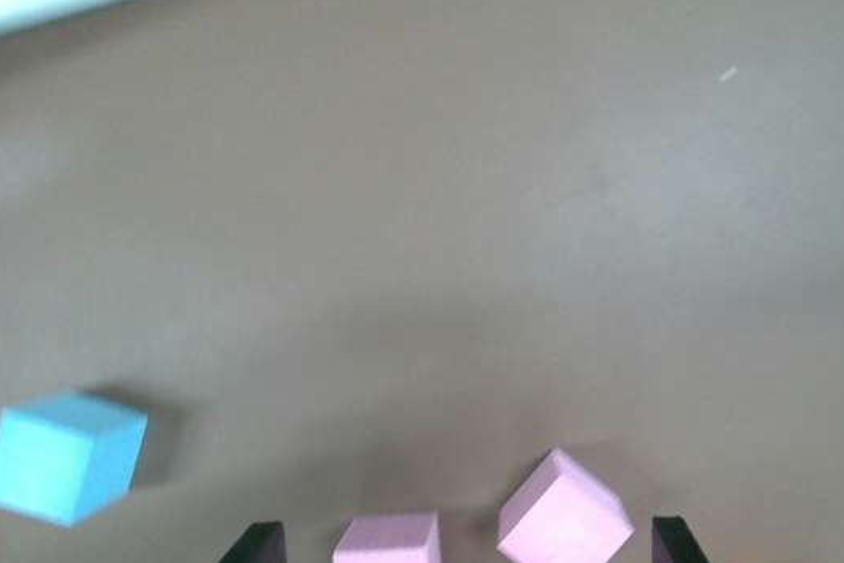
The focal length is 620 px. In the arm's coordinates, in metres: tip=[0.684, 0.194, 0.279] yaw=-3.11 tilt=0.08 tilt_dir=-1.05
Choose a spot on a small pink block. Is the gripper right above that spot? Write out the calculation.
Small pink block: at (565, 522)
Where the gripper would land: (506, 368)
Error right in the image ≈ 0.038 m
Error up in the image ≈ -0.089 m
Image right, in the arm's axes = (cos(yaw), sin(yaw)) = (cos(-3.11), sin(-3.11)) = (-1.000, -0.032)
Image up, in the arm's axes = (-sin(yaw), cos(yaw)) = (0.032, -1.000)
Move = error right × image right + error up × image up = 0.038 × (-1.000, -0.032) + (-0.089) × (0.032, -1.000) = (-0.041, 0.088) m
Target = tip + move = (0.684, 0.194) + (-0.041, 0.088) = (0.643, 0.282) m
Length of the move = √((-0.041)² + 0.088²) = 0.097 m
Lined up (within 0.02 m)? 0.097 ≥ 0.02, so no
